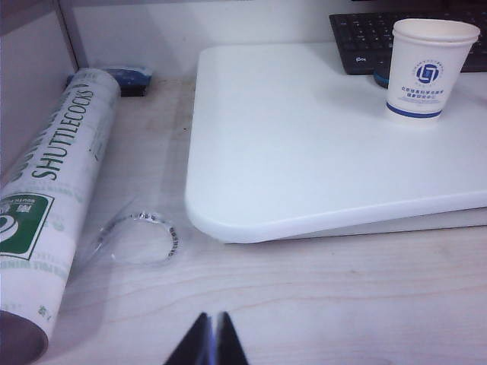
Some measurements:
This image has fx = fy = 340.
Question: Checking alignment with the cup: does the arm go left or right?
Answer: right

